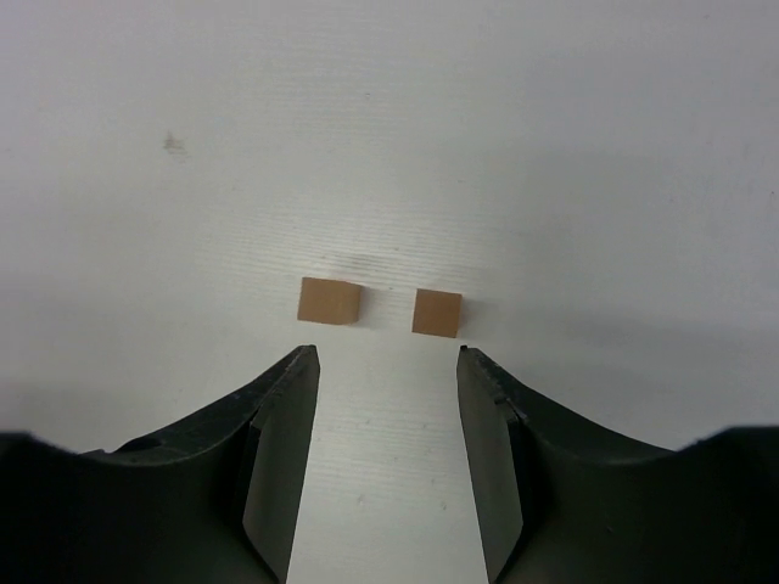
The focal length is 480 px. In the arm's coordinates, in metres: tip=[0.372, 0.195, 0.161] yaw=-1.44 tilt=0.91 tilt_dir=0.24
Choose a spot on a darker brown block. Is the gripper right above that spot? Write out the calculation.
Darker brown block: at (436, 309)
Spot straight below the gripper: (421, 333)
Offset right in the image: about 0.011 m
Offset up in the image: about 0.015 m
Image right, in the arm's axes = (cos(yaw), sin(yaw)) = (cos(-1.44), sin(-1.44)) = (0.130, -0.991)
Image up, in the arm's axes = (-sin(yaw), cos(yaw)) = (0.991, 0.130)
Move = offset right * image right + offset up * image up = 0.011 * (0.130, -0.991) + 0.015 * (0.991, 0.130) = (0.016, -0.009) m
New position = tip + move = (0.372, 0.195) + (0.016, -0.009) = (0.388, 0.186) m
Distance to move = sqrt(0.016^2 + (-0.009)^2) = 0.018 m
Lined up (within 0.02 m)? 0.018 < 0.02, so yes
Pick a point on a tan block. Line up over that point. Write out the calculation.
Tan block: at (329, 301)
Spot straight below the gripper: (421, 333)
Offset right in the image: about -0.047 m
Offset up in the image: about 0.020 m
Image right, in the arm's axes = (cos(yaw), sin(yaw)) = (cos(-1.44), sin(-1.44)) = (0.130, -0.991)
Image up, in the arm's axes = (-sin(yaw), cos(yaw)) = (0.991, 0.130)
Move = offset right * image right + offset up * image up = -0.047 * (0.130, -0.991) + 0.020 * (0.991, 0.130) = (0.014, 0.049) m
New position = tip + move = (0.372, 0.195) + (0.014, 0.049) = (0.386, 0.244) m
Distance to move = sqrt(0.014^2 + 0.049^2) = 0.051 m
Lined up before the move (within 0.02 m)? 0.051 >= 0.02, so no
